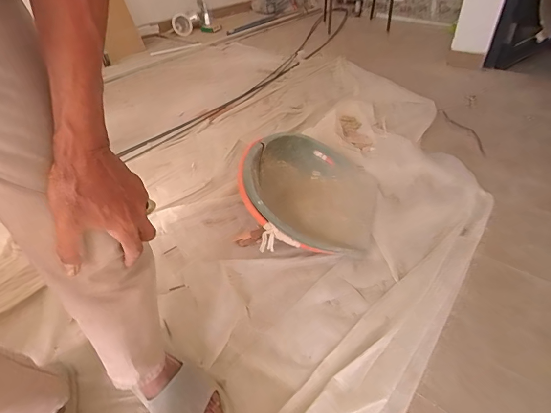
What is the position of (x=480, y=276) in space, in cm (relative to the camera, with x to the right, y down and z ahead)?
(52.0, 17.7, 85.2)

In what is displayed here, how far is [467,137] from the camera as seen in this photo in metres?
1.33

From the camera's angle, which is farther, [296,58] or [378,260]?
[296,58]

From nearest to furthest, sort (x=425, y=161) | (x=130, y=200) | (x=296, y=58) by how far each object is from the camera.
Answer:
(x=130, y=200), (x=425, y=161), (x=296, y=58)

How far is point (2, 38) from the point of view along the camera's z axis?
0.958 ft

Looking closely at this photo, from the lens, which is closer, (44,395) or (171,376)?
(44,395)

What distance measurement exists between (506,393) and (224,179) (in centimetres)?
93.5

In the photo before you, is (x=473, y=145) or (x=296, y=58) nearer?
(x=473, y=145)

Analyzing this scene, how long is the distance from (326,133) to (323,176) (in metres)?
0.31

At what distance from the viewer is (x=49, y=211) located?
331 mm

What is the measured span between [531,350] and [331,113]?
1.12 m

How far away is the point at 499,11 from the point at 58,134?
7.096ft

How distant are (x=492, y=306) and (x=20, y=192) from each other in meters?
0.92

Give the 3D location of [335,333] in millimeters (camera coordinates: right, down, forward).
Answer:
(130, 275, 735)

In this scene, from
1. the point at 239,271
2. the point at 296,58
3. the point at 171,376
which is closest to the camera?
the point at 171,376

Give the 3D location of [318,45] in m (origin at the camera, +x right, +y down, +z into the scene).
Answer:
(0.344, -1.286, 2.673)

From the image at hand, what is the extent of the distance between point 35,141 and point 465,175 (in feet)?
3.75

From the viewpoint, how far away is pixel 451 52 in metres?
2.13

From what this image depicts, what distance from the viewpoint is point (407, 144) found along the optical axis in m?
1.27

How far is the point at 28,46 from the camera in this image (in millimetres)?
315

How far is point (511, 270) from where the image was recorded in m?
0.86

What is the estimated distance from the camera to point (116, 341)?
491 millimetres

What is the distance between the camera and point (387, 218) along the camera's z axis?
3.317 feet
